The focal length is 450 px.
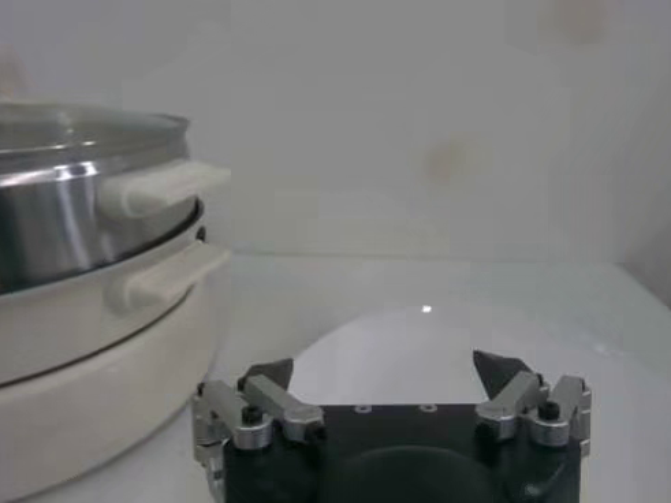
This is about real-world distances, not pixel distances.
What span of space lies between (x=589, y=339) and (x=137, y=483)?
0.39m

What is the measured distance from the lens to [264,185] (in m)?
0.64

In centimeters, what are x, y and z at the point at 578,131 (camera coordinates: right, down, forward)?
(31.7, -15.6, 56.6)

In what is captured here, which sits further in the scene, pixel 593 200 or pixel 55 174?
pixel 593 200

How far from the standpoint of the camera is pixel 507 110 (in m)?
0.57

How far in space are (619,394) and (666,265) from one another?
375 mm

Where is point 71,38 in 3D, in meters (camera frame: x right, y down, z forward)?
(-0.343, -0.276, 0.609)

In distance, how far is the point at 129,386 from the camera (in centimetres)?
31.5

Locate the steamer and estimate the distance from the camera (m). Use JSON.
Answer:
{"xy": [47, 274], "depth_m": 0.262}

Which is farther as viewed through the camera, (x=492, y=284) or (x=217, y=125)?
(x=217, y=125)

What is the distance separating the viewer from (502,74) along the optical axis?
553mm

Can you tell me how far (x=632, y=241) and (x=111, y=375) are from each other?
2.134 ft

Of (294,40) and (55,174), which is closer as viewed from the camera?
(55,174)

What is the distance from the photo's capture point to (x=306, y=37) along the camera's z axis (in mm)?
565

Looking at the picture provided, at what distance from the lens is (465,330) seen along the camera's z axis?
450 millimetres

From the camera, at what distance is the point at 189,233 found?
1.163 ft

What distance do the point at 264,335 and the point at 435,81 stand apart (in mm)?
375

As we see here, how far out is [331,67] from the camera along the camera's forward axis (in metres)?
0.57
